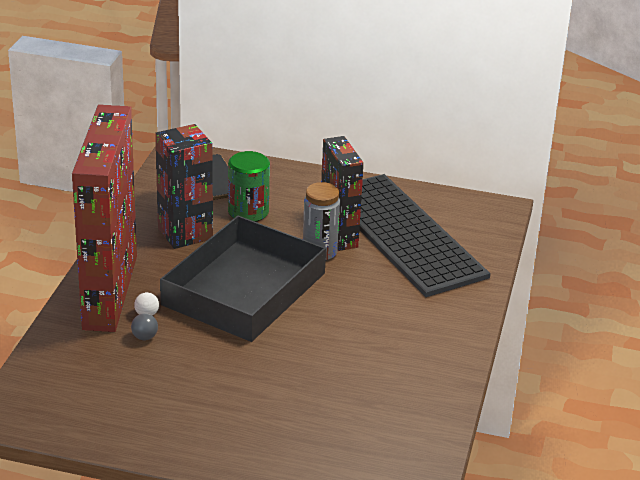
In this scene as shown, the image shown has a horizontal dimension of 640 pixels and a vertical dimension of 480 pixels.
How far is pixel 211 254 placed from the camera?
8.336 feet

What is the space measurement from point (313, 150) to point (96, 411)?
95.3 cm

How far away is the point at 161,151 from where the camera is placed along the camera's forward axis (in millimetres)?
2521

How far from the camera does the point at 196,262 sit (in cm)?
250.4

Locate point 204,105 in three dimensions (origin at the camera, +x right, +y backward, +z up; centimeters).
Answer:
(-23.4, -301.3, 27.3)

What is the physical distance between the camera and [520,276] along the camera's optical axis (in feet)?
9.993

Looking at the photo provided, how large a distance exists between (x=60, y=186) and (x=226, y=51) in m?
1.253

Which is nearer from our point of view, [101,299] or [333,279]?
[101,299]

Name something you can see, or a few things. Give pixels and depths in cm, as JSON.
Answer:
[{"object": "ball", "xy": [144, 326], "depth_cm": 234.3}]

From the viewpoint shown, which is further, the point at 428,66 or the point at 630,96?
the point at 630,96

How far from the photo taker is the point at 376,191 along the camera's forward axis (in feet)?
8.974

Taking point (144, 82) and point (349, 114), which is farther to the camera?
point (144, 82)

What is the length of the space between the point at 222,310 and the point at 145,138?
2003mm

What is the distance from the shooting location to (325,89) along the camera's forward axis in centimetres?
292.3

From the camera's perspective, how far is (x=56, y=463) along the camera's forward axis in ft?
7.045

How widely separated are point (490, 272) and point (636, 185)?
5.740ft

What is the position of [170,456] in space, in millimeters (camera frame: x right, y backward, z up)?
(-216, -2148, -313)

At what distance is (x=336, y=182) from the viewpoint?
2.542 meters
